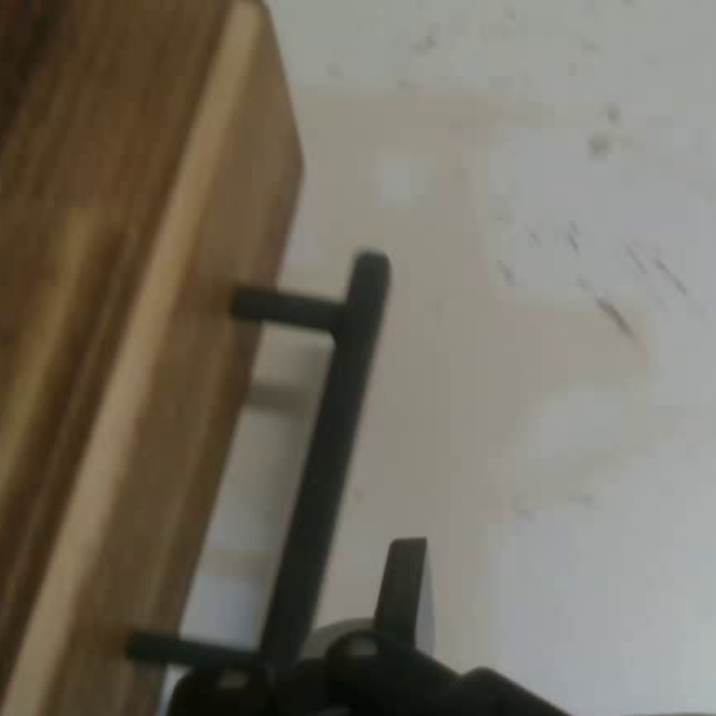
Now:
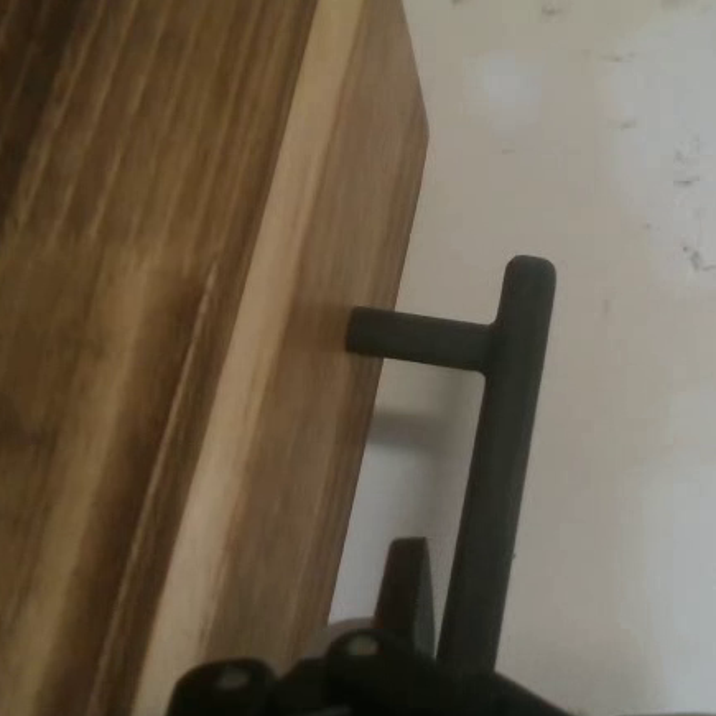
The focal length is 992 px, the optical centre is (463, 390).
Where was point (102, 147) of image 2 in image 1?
[58, 142]
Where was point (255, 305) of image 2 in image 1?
[164, 257]
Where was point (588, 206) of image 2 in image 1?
[428, 232]
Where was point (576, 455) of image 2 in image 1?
[410, 416]
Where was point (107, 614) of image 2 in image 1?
[49, 452]
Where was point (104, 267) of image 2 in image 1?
[56, 222]
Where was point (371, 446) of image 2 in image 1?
[248, 406]
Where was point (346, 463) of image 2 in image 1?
[227, 409]
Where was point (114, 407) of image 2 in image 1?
[60, 315]
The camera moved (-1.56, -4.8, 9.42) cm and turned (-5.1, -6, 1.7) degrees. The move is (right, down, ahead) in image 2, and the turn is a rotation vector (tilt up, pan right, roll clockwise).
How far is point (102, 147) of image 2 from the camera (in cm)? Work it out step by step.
Match in image 1: (58, 142)
Lens distortion: small
With the camera's turn undone = (58, 142) rotated by (5.1, 6, -1.7) degrees = (158, 67)
Shift in y = 67 - 147 = -80 px
Pixels from centre = 67 - 390 = -323 px
Depth = (focal length * move down - pixels from centre * move ahead) / shift = (992 * (-4.8) - (-323) * 9.42) / (-80) = (-4761.6 - (-3042.66)) / (-80) = -1718.94 / (-80) = 21.5 cm
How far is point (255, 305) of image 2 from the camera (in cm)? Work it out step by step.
Match in image 1: (164, 257)
Lens distortion: small
With the camera's turn undone = (164, 257) rotated by (5.1, 6, -1.7) degrees = (266, 178)
Shift in y = 178 - 305 = -127 px
Pixels from centre = 178 - 390 = -212 px
Depth = (focal length * move down - pixels from centre * move ahead) / shift = (992 * (-4.8) - (-212) * 9.42) / (-127) = (-4761.6 - (-1997.04)) / (-127) = -2764.56 / (-127) = 21.8 cm
